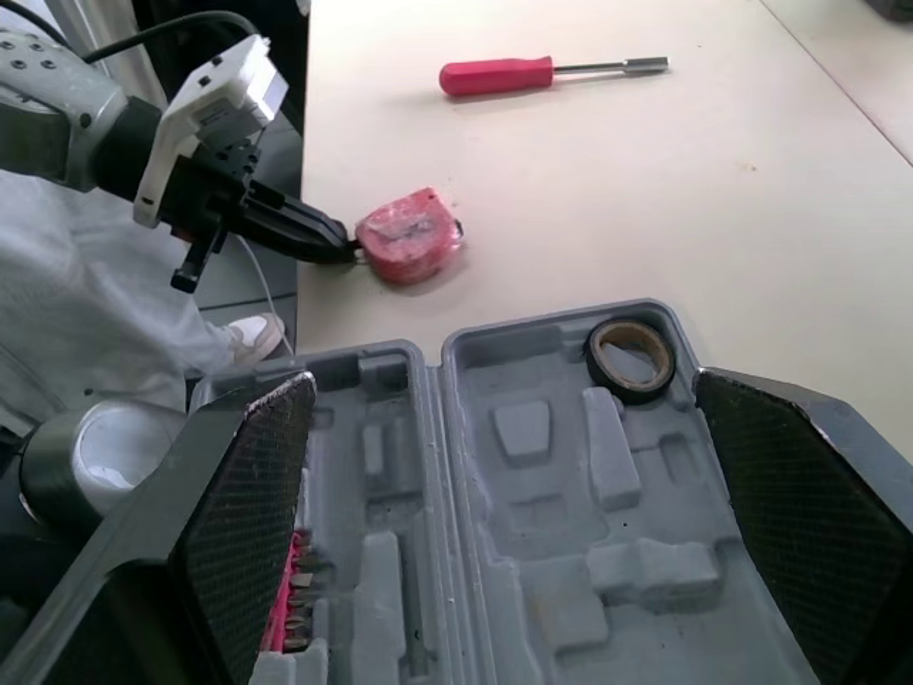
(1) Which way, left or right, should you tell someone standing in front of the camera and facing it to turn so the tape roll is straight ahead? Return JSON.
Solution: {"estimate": "left"}
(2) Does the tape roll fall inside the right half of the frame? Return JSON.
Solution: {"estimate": "yes"}
